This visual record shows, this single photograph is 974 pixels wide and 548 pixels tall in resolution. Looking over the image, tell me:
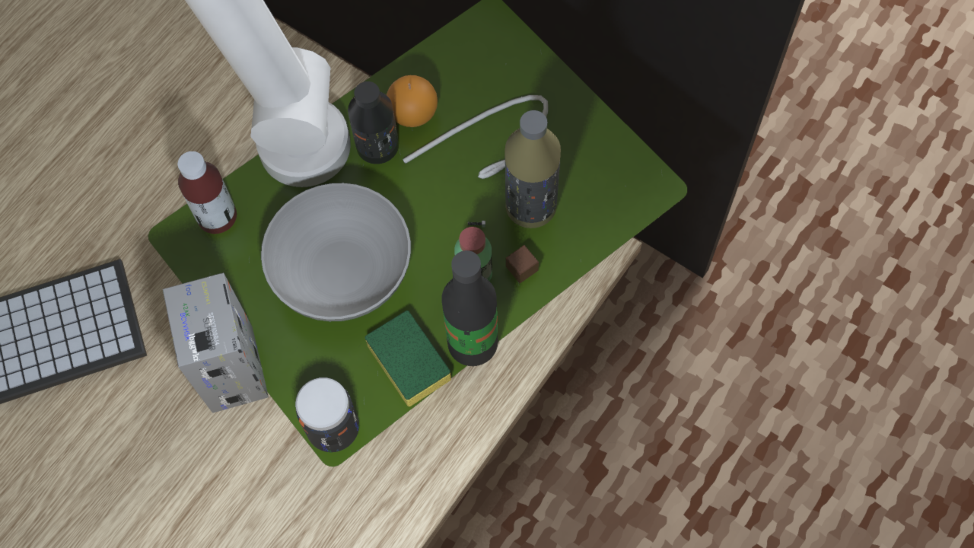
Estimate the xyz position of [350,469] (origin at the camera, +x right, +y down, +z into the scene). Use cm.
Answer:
(-15.6, 22.4, 143.3)

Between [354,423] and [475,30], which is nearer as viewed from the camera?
[354,423]

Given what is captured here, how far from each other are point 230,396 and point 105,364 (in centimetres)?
16.7

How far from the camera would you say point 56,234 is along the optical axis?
1560 millimetres

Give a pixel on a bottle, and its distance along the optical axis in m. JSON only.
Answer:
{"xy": [469, 312], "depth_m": 1.339}

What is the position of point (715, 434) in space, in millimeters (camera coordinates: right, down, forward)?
(393, 276, 2156)

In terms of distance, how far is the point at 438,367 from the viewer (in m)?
1.45

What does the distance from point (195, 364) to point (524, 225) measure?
0.45 meters

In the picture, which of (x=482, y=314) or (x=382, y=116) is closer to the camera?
(x=482, y=314)

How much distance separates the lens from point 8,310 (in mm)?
1505

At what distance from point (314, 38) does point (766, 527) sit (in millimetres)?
1263

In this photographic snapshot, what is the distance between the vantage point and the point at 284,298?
1.47 meters

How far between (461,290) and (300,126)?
306 mm

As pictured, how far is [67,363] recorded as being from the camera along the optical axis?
4.834 ft

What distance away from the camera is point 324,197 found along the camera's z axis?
1.53m

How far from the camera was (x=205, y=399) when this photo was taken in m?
1.42

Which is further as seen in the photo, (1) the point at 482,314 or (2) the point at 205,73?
(2) the point at 205,73

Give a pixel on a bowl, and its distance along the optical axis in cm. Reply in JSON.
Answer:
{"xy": [335, 252], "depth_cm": 153.8}

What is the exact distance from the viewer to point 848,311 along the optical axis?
224.1 centimetres
